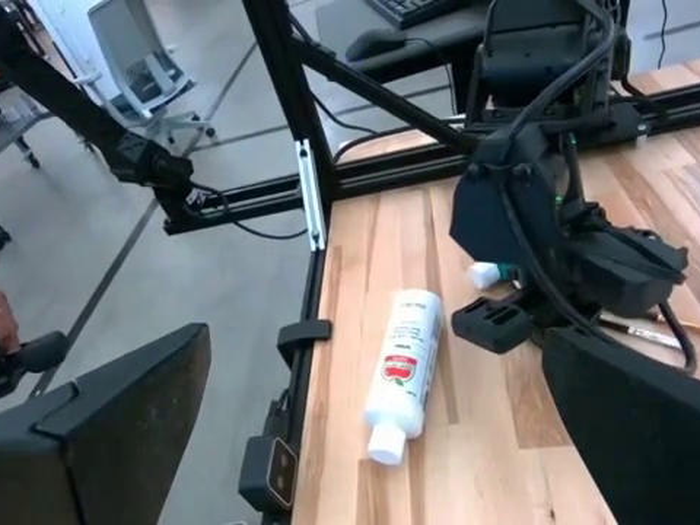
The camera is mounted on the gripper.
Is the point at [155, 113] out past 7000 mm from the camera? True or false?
false
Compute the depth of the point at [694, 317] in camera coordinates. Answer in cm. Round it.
Somewhere near 42 cm.
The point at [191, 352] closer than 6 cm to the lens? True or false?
false
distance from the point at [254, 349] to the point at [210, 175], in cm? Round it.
About 149 cm, straight-line.
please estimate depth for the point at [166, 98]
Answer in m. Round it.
Looks like 3.03 m.
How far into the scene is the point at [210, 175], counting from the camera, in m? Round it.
Approximately 2.85 m.
